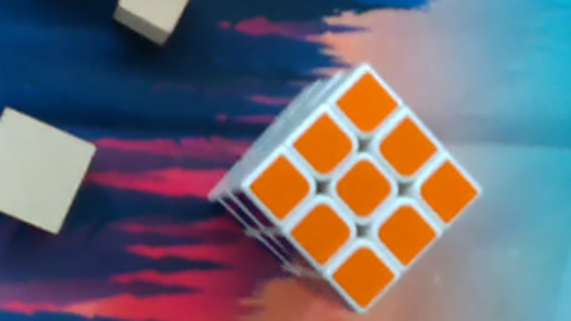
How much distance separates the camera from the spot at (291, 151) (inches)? 9.8 in
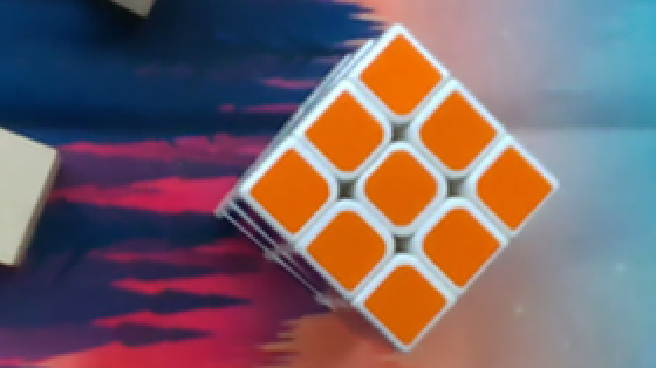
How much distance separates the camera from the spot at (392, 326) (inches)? 9.6 in
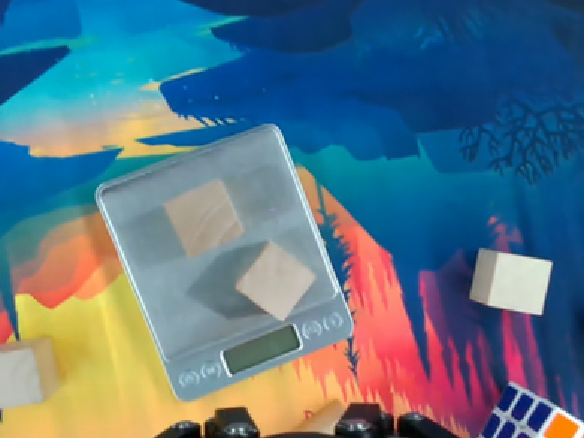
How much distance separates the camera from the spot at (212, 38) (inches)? 14.8 in
